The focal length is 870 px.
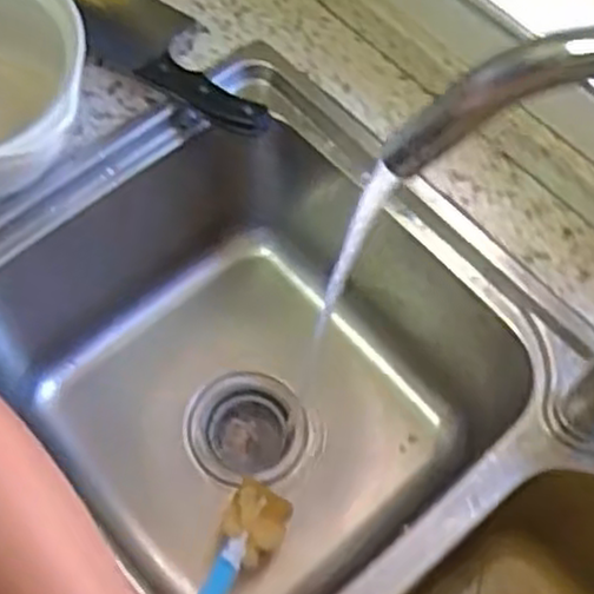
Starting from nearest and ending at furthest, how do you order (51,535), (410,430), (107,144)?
1. (51,535)
2. (107,144)
3. (410,430)

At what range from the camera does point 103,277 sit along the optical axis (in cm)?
85.5

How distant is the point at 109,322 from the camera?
858mm

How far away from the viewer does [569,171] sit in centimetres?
69.3

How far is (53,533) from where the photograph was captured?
1.076ft

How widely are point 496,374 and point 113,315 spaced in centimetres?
37.8

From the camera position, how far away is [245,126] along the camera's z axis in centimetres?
70.3

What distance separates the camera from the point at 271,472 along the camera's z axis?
823 millimetres

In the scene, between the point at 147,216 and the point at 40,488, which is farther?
the point at 147,216

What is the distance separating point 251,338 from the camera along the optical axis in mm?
868

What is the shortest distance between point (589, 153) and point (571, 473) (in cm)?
24.4

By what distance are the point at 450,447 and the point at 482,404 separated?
0.207ft

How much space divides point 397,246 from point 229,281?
216 mm

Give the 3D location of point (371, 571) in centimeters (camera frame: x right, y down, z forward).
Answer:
(5.0, 18.4, 59.5)

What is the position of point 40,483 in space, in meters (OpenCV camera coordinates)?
(-0.101, 0.073, 0.338)

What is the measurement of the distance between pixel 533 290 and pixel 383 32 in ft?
0.85

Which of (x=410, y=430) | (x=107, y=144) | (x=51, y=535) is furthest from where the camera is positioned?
(x=410, y=430)

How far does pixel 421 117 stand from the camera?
393mm

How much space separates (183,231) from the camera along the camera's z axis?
0.88 meters

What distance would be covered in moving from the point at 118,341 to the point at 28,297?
0.10 meters

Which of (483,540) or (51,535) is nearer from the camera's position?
(51,535)

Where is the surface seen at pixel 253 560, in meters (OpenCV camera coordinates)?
(-0.037, 0.222, 0.742)

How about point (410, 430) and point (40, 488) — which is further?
point (410, 430)
